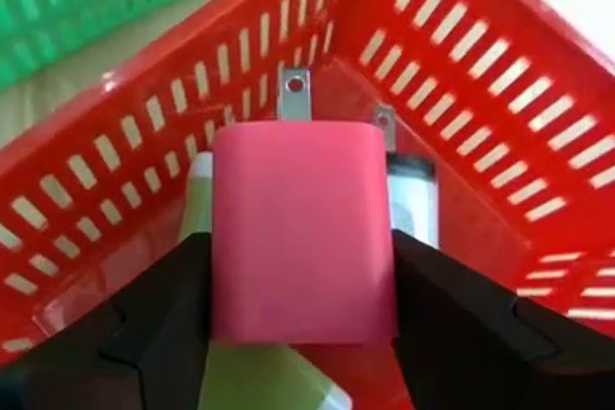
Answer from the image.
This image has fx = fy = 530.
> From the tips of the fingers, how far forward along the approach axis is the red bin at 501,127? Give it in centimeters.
About 4.7 cm.
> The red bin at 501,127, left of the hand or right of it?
Right.
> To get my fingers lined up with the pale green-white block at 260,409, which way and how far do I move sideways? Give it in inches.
0.4 in left.
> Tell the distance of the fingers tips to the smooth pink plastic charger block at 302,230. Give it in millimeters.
About 19 mm.
